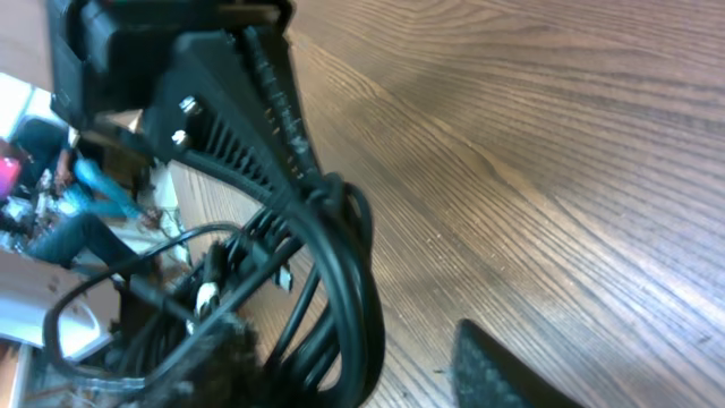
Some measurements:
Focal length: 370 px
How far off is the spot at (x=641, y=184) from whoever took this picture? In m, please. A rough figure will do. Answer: I'd say 0.24 meters.
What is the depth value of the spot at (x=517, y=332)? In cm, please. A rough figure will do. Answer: The spot at (x=517, y=332) sits about 26 centimeters away.
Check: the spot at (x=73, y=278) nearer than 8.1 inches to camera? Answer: nope
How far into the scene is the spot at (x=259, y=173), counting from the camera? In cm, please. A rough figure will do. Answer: Approximately 16 centimeters.
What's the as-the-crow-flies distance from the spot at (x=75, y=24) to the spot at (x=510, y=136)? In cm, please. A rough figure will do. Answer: They're about 29 centimeters apart.
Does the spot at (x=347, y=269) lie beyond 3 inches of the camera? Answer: yep
